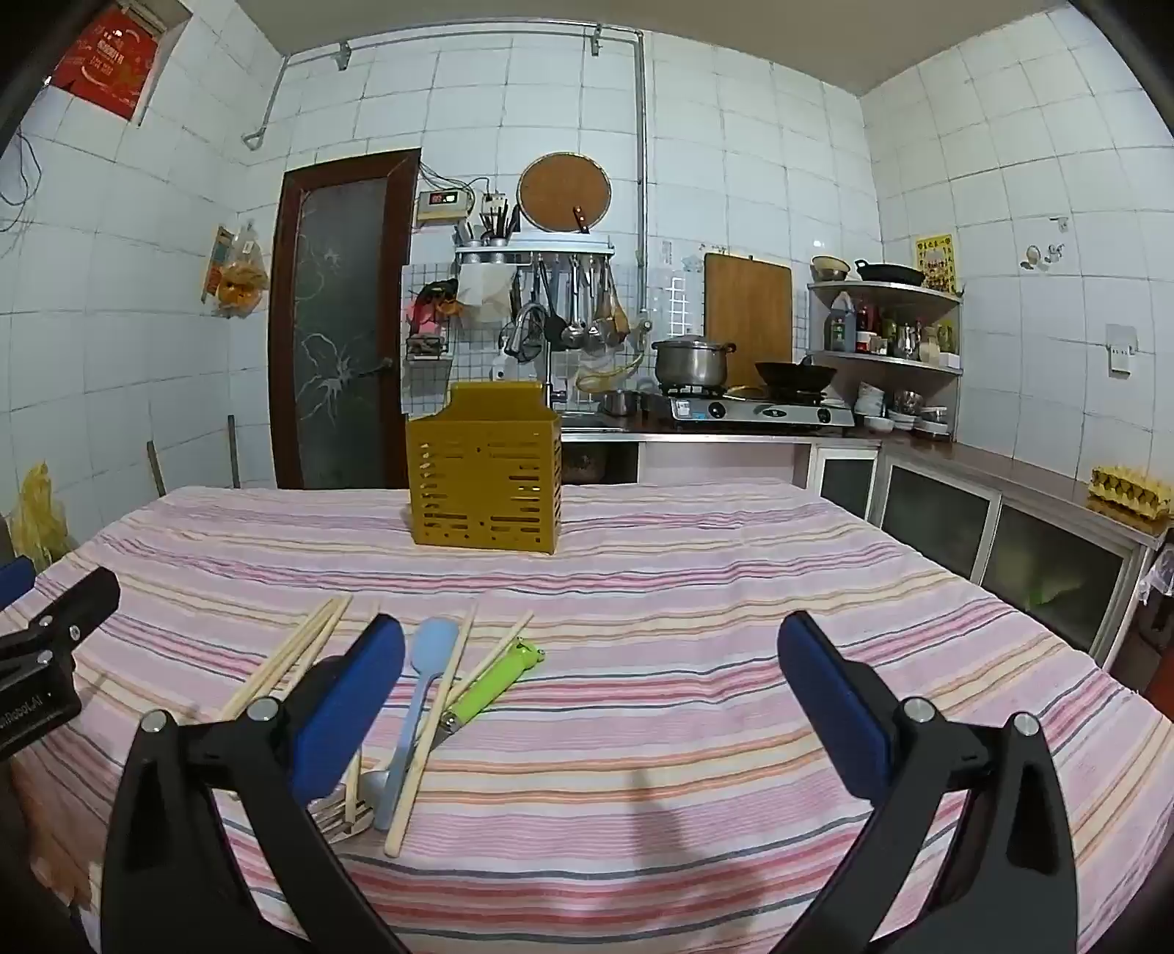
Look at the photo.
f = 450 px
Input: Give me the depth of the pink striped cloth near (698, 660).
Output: ~26.9 centimeters
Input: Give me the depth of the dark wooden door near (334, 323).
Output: ~155.9 centimeters
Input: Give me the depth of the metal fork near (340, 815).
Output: ~13.4 centimeters
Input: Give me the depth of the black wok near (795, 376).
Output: ~144.7 centimeters
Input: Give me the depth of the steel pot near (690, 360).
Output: ~138.7 centimeters
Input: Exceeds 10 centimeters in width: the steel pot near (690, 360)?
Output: yes
